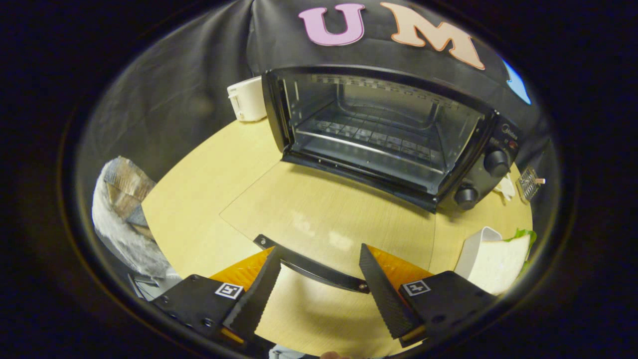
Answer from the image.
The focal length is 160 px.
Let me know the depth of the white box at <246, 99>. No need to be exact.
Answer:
Its depth is about 369 millimeters.
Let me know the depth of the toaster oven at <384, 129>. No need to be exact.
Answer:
Its depth is about 319 millimeters.
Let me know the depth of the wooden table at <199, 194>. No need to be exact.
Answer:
Its depth is about 286 millimeters.
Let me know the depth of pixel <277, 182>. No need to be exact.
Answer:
Its depth is about 283 millimeters.
